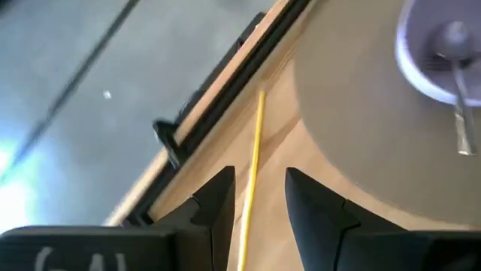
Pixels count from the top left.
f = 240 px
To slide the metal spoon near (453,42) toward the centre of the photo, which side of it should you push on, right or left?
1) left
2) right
2)
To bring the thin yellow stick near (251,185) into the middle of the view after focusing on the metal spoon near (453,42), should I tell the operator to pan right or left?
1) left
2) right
1)
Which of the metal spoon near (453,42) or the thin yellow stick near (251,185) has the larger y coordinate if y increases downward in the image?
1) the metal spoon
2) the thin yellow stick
2)
